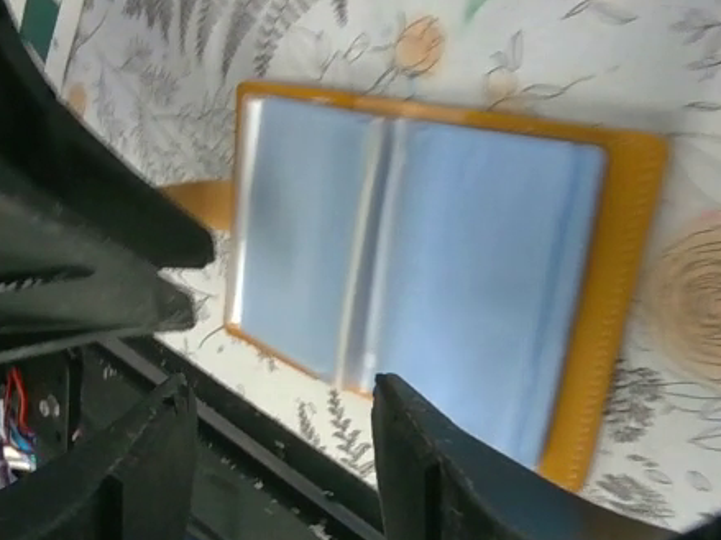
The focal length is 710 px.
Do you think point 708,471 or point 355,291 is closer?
point 708,471

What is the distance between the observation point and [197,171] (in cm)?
30.8

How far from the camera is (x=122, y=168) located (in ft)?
0.799

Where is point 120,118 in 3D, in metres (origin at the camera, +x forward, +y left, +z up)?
(0.342, 0.118, 0.074)

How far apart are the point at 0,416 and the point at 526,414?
418 millimetres

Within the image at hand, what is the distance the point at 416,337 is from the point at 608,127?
84mm

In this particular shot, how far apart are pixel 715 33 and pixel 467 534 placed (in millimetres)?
151

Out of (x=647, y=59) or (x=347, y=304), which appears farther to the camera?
(x=347, y=304)

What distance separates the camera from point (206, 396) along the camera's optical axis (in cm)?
32.8

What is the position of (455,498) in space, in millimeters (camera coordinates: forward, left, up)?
(83, -11, -27)

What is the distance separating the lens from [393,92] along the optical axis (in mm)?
238

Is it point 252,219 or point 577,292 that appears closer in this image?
point 577,292

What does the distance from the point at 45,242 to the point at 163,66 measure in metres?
0.143

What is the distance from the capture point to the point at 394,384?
13.8cm

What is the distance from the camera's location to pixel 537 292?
20.3 cm

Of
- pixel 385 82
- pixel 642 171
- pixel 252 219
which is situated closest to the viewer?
pixel 642 171

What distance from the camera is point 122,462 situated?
91mm

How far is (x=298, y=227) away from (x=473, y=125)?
7.5cm

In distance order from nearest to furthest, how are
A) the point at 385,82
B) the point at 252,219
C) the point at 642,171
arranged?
1. the point at 642,171
2. the point at 385,82
3. the point at 252,219

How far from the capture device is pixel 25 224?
19.6cm

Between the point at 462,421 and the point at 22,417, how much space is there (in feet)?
1.128

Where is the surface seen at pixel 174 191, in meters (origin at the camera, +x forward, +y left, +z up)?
(0.296, 0.079, 0.033)

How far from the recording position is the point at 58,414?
0.412m
